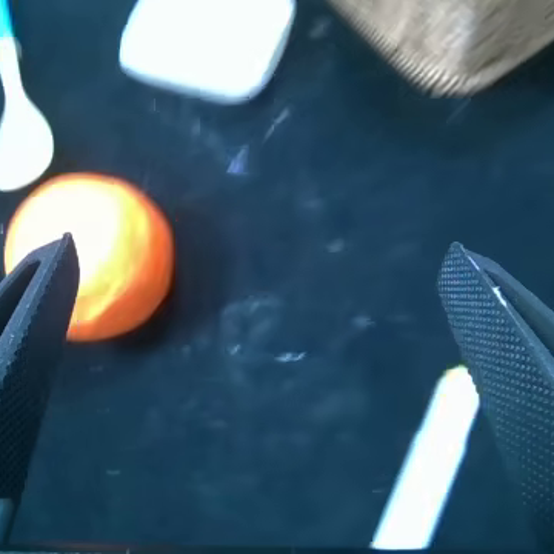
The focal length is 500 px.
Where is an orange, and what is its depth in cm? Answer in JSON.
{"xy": [86, 205], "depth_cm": 21.5}
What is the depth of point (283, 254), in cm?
24.2
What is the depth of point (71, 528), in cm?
23.0
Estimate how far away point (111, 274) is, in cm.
20.8
